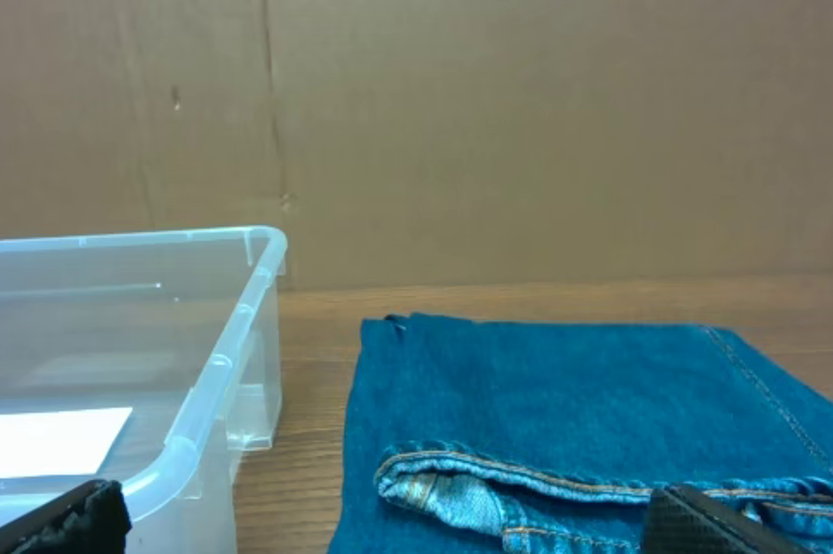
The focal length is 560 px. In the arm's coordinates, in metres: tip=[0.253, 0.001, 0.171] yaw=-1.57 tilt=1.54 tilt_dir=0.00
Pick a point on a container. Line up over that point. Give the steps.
Container: pixel (119, 320)
Spot straight below the gripper: below the image
Offset right in the image ≈ -0.212 m
Offset up in the image ≈ 0.312 m
Image right, in the arm's axes = (cos(yaw), sin(yaw)) = (cos(-1.57), sin(-1.57)) = (0.001, -1.000)
Image up, in the arm's axes = (-sin(yaw), cos(yaw)) = (1.000, 0.001)
Move = offset right × image right + offset up × image up = -0.212 × (0.001, -1.000) + 0.312 × (1.000, 0.001) = (0.312, 0.212) m
Target = tip + move = (0.253, 0.001) + (0.312, 0.212) = (0.565, 0.213) m
Distance to move = √(0.312² + 0.212²) = 0.377 m
Lined up before the move (within 0.02 m)? 0.377 ≥ 0.02, so no
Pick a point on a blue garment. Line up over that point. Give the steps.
Blue garment: pixel (524, 424)
Spot straight below the gripper: below the image
Offset right in the image ≈ 0.076 m
Offset up in the image ≈ 0.197 m
Image right, in the arm's axes = (cos(yaw), sin(yaw)) = (cos(-1.57), sin(-1.57)) = (0.001, -1.000)
Image up, in the arm's axes = (-sin(yaw), cos(yaw)) = (1.000, 0.001)
Move = offset right × image right + offset up × image up = 0.076 × (0.001, -1.000) + 0.197 × (1.000, 0.001) = (0.197, -0.076) m
Target = tip + move = (0.253, 0.001) + (0.197, -0.076) = (0.450, -0.075) m
Distance to move = √(0.197² + (-0.076)²) = 0.211 m
Lined up before the move (within 0.02 m)? 0.211 ≥ 0.02, so no
